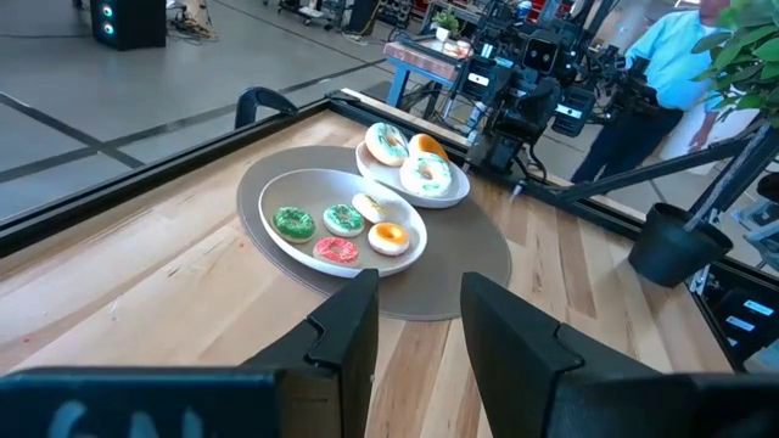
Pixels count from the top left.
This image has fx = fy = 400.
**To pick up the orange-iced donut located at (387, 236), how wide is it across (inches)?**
1.8

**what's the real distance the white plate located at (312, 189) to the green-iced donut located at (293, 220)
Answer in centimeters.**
9.2

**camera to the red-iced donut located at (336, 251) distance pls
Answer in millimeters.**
417

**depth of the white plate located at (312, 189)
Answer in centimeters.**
51.6

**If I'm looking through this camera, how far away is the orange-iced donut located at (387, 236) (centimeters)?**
47.1

